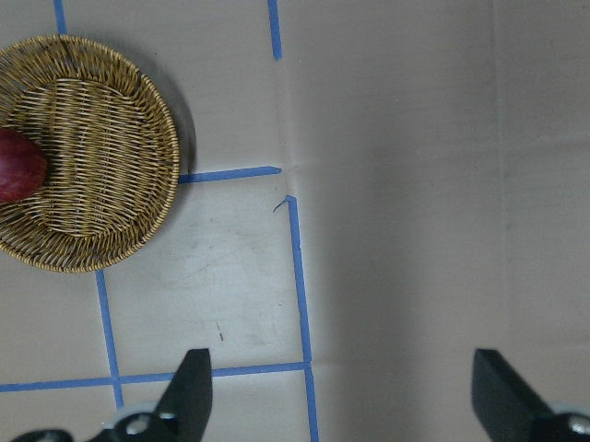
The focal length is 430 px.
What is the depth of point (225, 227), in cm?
49.6
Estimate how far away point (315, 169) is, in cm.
48.5
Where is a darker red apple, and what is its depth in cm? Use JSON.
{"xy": [23, 161], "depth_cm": 43.3}
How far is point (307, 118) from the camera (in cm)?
47.6
